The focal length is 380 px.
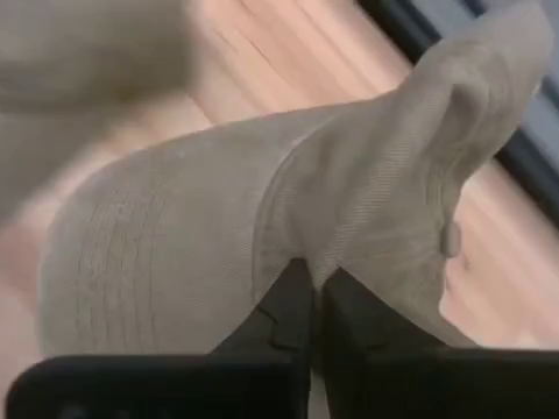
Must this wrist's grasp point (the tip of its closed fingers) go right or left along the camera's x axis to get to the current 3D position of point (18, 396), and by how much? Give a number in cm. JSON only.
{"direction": "left", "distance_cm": 3.5}

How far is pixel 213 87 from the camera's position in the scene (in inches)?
9.56

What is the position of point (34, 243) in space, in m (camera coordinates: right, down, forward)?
(-0.137, 0.019, 0.209)

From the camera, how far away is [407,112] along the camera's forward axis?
113mm

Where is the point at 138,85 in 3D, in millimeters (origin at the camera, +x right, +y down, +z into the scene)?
(-87, -76, 232)

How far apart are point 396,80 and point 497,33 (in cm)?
14.0

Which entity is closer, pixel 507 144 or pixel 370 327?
pixel 370 327

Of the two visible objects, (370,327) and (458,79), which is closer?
(370,327)

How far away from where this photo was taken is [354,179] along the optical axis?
0.358 ft

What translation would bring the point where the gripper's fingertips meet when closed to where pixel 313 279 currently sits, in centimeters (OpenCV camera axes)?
(-0.2, -0.2, -1.8)

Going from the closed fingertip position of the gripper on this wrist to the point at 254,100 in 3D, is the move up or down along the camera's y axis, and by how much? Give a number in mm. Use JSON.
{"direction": "up", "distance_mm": 90}

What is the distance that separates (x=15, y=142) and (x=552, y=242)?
0.346 m

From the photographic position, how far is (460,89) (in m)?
0.115

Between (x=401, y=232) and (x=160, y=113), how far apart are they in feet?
0.577

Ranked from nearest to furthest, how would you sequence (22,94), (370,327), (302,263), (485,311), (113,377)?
(113,377), (370,327), (302,263), (22,94), (485,311)

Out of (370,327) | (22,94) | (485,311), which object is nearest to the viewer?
(370,327)

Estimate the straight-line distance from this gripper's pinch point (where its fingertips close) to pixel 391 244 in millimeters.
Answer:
26

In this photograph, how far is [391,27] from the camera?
0.267 metres

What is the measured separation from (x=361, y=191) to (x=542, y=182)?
0.219 meters

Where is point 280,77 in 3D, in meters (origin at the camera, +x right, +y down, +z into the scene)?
(0.000, -0.088, 0.252)

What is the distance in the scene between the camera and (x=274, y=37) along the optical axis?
257mm

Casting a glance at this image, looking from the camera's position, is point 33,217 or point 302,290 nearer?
point 302,290

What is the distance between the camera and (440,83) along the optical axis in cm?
11.5

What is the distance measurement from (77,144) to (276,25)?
5.96 inches

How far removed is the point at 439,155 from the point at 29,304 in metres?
0.216

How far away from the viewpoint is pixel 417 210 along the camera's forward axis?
0.118m

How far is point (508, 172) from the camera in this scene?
26.5 cm
